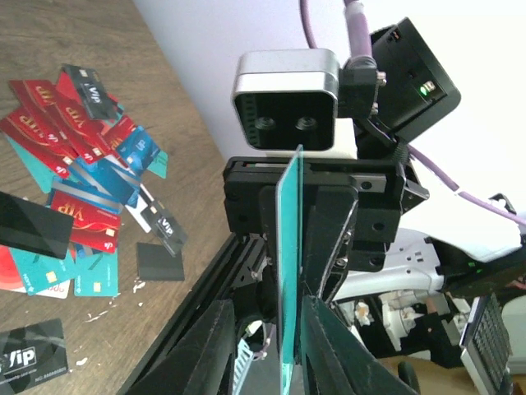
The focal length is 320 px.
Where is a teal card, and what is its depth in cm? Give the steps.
Location: (97, 271)
Opposite edges: (96, 254), (96, 295)
Size in the image = 295 - 254 = 41 px
True size ≈ 4.8 cm
Distance from the camera = focal length * true size / size in the image = 320 * 4.8 / 41 = 37.5 cm
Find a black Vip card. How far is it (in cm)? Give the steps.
Location: (167, 228)
Opposite edges: (149, 204), (181, 248)
Size in the image = sqrt((181 - 149)^2 + (248 - 204)^2) = 54 px
True size ≈ 8.6 cm
Distance from the camera = focal length * true size / size in the image = 320 * 8.6 / 54 = 51.0 cm
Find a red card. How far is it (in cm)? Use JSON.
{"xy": [95, 226], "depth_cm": 39.5}
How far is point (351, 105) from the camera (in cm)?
13.6
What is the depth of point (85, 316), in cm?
34.9
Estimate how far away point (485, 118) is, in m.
0.599
